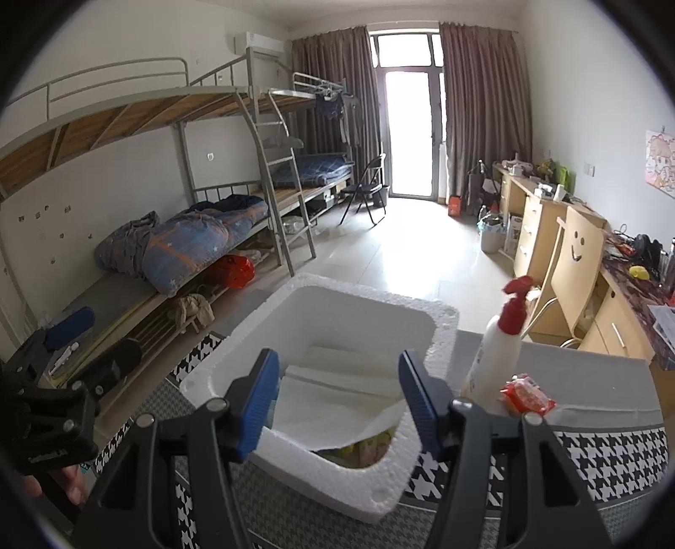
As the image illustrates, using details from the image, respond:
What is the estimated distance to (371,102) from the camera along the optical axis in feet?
8.688

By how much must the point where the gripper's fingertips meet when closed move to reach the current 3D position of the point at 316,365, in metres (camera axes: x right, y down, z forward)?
(-0.024, 0.046, 0.135)

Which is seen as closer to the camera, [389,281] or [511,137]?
[389,281]

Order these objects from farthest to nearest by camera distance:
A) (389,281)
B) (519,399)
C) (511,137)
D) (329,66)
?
1. (329,66)
2. (511,137)
3. (389,281)
4. (519,399)

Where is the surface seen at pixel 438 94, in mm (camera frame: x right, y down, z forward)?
(1259, -2437, 2415)

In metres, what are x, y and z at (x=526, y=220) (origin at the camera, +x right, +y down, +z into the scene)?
(1.282, -0.458, 1.382)

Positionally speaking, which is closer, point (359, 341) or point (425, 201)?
point (359, 341)

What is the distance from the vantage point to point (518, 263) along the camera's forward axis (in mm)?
1545

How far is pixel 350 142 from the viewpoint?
2911mm

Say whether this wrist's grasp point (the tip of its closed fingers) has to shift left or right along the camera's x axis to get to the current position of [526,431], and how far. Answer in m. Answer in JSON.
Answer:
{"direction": "right", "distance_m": 0.056}

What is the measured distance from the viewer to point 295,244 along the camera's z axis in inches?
93.83

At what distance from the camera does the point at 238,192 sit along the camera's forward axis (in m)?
2.338

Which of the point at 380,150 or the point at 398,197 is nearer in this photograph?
the point at 380,150

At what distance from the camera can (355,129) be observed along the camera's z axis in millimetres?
2843

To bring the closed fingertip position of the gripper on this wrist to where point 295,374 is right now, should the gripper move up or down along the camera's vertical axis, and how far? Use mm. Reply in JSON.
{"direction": "down", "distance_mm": 48}

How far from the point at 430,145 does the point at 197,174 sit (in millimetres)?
2794

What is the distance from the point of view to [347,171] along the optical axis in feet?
9.993

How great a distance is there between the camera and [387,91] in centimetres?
263.7

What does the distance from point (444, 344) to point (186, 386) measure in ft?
0.611

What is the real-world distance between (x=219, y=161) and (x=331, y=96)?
1.340 m

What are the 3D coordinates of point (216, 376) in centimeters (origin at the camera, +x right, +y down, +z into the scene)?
(-9.5, 7.0, 17.8)

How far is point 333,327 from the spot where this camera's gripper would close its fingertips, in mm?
121

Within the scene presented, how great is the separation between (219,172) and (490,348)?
2.819 meters

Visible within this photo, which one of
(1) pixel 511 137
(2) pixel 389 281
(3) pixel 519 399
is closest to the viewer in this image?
(3) pixel 519 399

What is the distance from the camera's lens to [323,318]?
25.0 cm

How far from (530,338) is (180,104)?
245.7cm

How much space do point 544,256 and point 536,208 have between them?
0.296 metres
